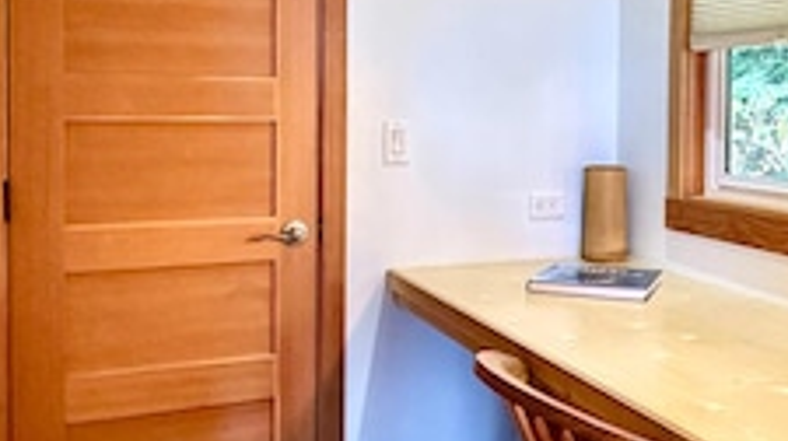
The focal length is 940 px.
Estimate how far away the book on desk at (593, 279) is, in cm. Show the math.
Edge pixels: (528, 279), (659, 284)
True size ≈ 32.3 cm
Size in the image = √((659 - 528)² + (284 - 279)²) = 131 px
Distance = focal length · true size / size in the image = 940 · 32.3 / 131 = 231.8 cm
